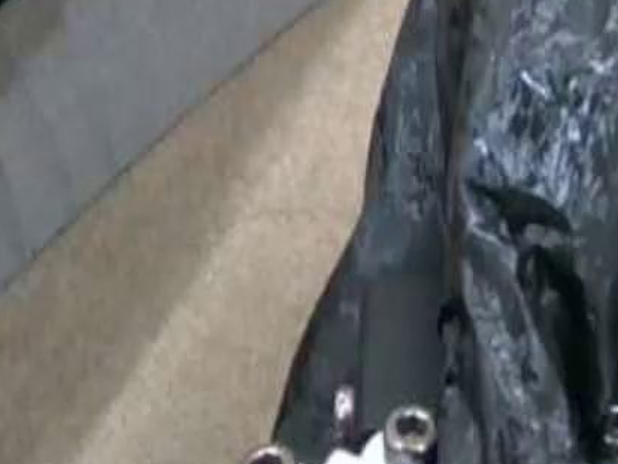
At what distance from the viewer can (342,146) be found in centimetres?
59.2

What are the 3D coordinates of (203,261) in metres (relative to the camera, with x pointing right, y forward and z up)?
(-0.074, 0.546, -0.017)

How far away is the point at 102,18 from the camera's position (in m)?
0.504

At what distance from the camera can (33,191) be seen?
1.705 feet

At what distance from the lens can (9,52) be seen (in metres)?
0.463

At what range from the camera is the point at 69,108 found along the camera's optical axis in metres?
0.514

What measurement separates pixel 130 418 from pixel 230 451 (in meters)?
0.069

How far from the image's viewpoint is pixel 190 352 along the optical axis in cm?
51.0

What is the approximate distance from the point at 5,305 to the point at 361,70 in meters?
0.311

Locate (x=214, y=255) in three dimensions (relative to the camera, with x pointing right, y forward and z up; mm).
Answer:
(-67, 548, -14)

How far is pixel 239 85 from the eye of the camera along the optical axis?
629 millimetres

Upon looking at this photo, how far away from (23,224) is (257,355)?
0.572 feet

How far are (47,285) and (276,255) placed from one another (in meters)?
0.163

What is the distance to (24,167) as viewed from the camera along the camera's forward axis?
50.7cm

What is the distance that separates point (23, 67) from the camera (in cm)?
47.4

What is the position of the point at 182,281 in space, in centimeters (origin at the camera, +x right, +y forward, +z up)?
(-8.8, 53.8, -2.7)
